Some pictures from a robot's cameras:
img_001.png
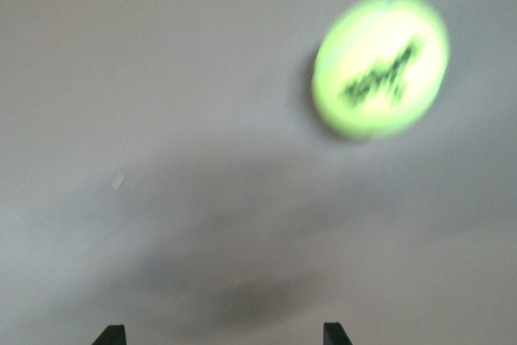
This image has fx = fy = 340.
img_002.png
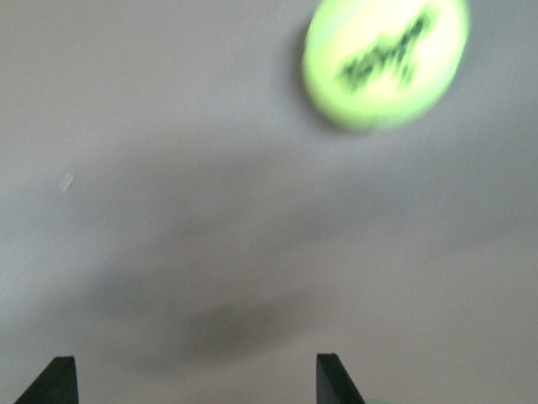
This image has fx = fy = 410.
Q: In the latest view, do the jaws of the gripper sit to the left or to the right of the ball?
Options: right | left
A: left
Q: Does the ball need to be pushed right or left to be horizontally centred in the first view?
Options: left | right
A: left
